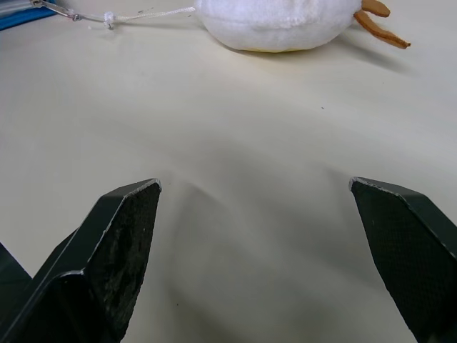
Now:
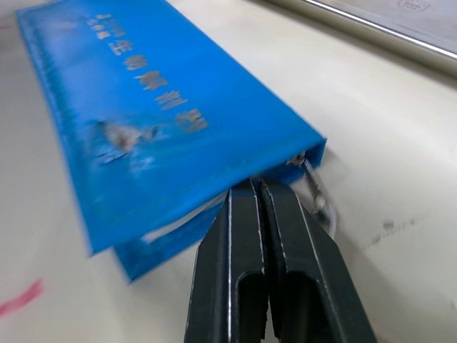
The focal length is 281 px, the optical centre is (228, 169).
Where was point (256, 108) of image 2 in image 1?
out of view
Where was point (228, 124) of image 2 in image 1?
out of view
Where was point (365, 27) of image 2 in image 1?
out of view
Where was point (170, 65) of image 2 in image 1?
out of view
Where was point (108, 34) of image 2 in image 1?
out of view
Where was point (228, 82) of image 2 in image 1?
out of view
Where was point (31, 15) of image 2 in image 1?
out of view
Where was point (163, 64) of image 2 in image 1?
out of view
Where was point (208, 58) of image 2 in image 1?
out of view
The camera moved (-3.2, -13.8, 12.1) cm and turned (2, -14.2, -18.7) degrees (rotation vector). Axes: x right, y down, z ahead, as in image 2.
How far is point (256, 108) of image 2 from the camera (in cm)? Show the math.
In image 1: out of view, so can't triangulate
Depth by eye ≈ 11.3 cm
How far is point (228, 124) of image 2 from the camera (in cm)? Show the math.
In image 1: out of view, so can't triangulate
Depth by eye ≈ 10.7 cm
